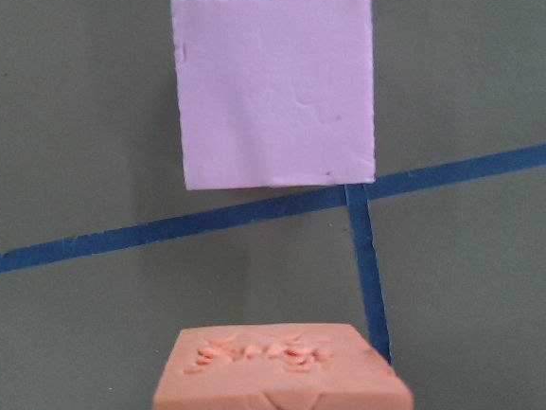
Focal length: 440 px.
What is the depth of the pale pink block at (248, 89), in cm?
13.8
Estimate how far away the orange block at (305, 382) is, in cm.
11.9
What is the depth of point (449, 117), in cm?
19.9
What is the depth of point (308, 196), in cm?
20.3
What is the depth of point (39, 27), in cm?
18.8
